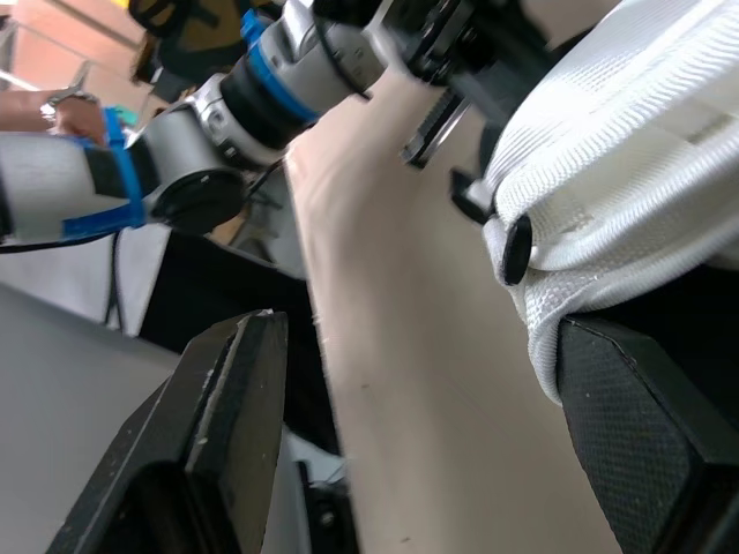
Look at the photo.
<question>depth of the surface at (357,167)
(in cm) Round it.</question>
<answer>It's roughly 27 centimetres from the lens.</answer>
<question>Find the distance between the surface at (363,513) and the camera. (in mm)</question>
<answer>About 164 millimetres.</answer>
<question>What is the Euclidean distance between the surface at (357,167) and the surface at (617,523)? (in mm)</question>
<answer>About 226 millimetres apart.</answer>
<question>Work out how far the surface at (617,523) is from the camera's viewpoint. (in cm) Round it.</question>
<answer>The camera is 7 centimetres from the surface at (617,523).</answer>
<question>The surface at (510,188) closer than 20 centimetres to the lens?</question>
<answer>Yes.</answer>
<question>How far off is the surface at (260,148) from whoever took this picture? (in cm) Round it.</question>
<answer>Approximately 28 centimetres.</answer>
